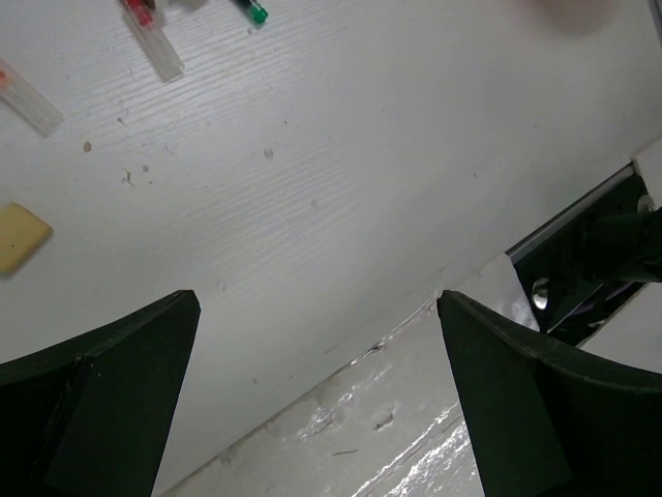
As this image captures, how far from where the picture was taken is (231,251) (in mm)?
266

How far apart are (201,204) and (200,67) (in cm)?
8.8

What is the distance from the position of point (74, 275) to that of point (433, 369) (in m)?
0.262

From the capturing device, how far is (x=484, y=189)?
349mm

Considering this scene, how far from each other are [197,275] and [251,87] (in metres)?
0.131

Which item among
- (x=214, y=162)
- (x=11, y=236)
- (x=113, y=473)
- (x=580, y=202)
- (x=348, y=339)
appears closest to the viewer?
(x=113, y=473)

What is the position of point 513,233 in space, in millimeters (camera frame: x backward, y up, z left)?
(-361, 19, -161)

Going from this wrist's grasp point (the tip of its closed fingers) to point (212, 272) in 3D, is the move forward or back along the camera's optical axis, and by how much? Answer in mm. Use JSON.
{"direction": "forward", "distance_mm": 112}

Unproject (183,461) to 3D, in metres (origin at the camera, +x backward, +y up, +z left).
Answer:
(-0.254, -0.131, 0.095)

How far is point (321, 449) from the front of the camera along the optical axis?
289 millimetres

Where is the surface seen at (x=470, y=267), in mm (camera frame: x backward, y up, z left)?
(-343, -11, -115)

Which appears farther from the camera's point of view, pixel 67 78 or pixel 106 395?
pixel 67 78

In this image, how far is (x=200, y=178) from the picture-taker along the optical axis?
258 millimetres

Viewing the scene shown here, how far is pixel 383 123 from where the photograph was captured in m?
0.310

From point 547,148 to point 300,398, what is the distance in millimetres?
315

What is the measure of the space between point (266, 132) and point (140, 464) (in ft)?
0.717

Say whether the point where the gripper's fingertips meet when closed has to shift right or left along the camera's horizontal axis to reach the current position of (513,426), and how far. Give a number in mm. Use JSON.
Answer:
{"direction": "right", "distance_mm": 47}

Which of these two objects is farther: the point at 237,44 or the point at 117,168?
the point at 237,44

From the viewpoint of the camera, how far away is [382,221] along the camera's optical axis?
0.310m

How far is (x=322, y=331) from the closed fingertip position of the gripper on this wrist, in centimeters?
14.7

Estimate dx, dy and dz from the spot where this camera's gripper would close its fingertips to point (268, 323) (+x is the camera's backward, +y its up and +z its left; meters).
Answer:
(-0.126, -0.031, 0.039)

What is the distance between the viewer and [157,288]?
249mm

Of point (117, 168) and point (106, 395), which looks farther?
point (117, 168)

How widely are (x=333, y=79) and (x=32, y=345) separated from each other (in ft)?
0.836

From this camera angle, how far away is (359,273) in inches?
11.91

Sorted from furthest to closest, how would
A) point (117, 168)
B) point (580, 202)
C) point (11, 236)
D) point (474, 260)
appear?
point (580, 202)
point (474, 260)
point (117, 168)
point (11, 236)

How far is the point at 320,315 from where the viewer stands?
0.290m
